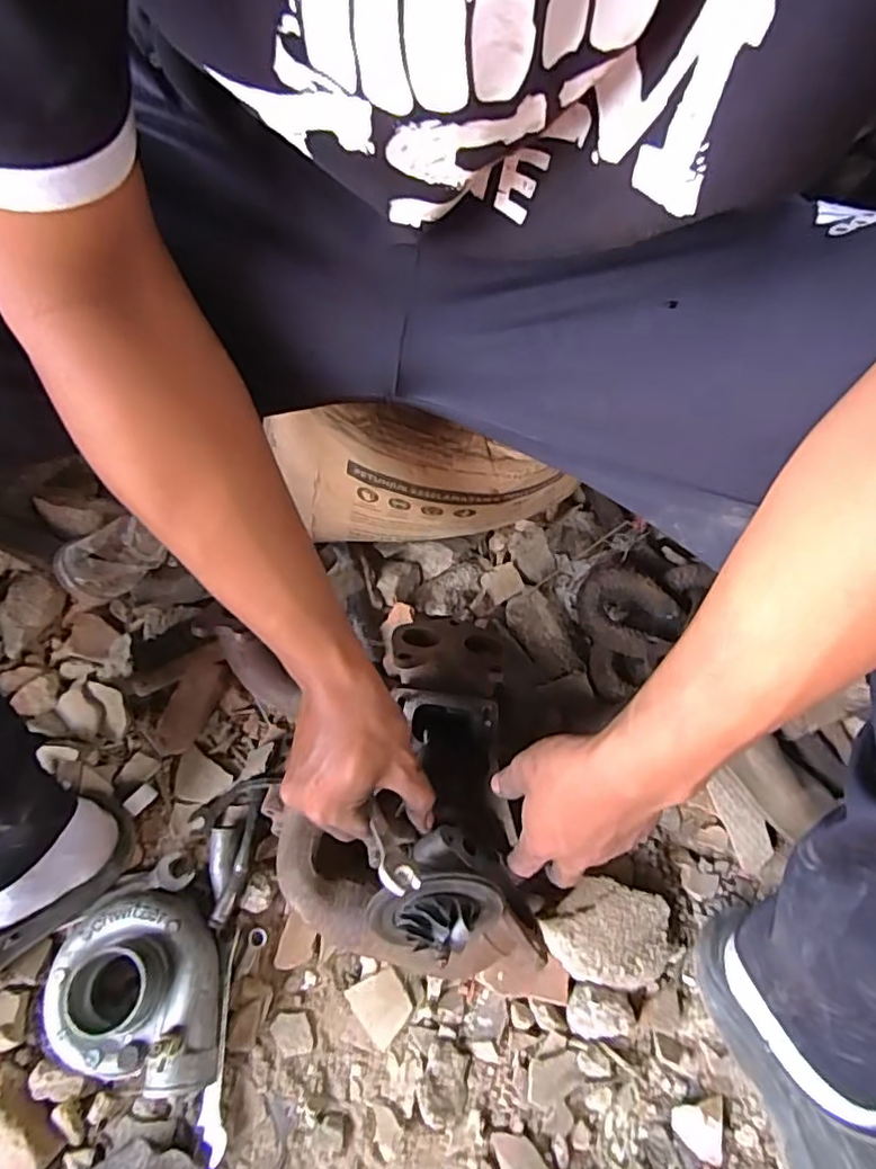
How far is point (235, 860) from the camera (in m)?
0.543
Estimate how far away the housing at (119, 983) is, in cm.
50.4
